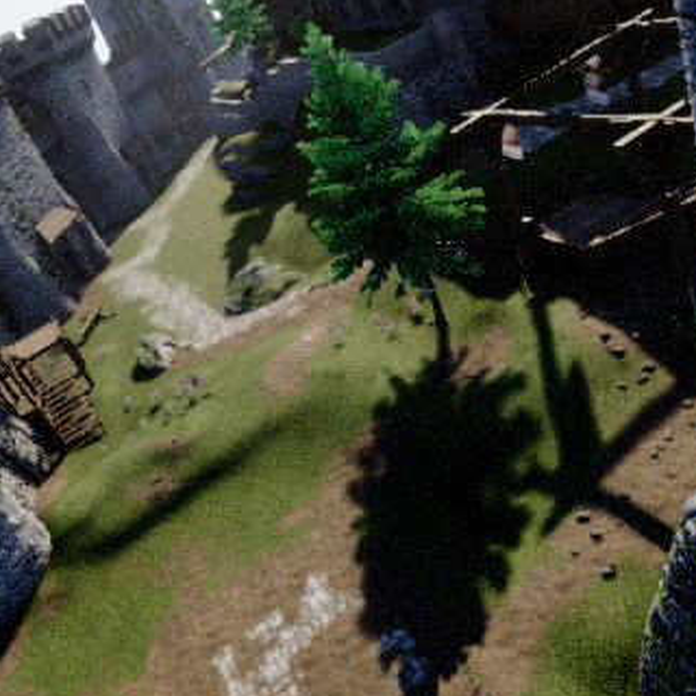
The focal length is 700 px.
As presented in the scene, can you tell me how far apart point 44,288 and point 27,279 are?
132cm

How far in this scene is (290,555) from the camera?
2023cm

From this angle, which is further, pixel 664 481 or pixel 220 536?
pixel 220 536

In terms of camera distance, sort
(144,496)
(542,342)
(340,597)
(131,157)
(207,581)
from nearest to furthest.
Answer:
(340,597), (207,581), (542,342), (144,496), (131,157)

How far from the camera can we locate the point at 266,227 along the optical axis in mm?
42397

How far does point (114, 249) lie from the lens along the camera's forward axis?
54390 millimetres

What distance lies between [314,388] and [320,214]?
16.3m

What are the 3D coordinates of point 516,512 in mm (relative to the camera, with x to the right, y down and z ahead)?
(4189, 4168, 18552)

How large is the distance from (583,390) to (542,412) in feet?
4.12

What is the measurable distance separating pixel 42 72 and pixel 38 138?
5.68 metres

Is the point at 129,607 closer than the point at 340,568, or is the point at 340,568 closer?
the point at 340,568

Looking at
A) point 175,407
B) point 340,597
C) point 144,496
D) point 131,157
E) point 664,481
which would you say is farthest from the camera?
point 131,157

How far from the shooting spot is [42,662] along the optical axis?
66.3 feet

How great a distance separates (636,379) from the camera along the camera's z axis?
1979cm

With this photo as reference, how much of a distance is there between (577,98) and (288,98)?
2129 cm

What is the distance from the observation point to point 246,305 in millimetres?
35262

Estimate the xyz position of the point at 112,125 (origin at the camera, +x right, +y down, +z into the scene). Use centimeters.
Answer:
(-2196, -2063, 6153)

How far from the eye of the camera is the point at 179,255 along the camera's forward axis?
153 feet

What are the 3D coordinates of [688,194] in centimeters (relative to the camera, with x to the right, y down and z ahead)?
(974, -451, 2129)

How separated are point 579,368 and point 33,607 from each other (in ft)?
60.4

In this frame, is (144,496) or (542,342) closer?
(542,342)

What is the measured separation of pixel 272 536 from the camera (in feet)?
69.9

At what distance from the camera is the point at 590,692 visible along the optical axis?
1414 cm
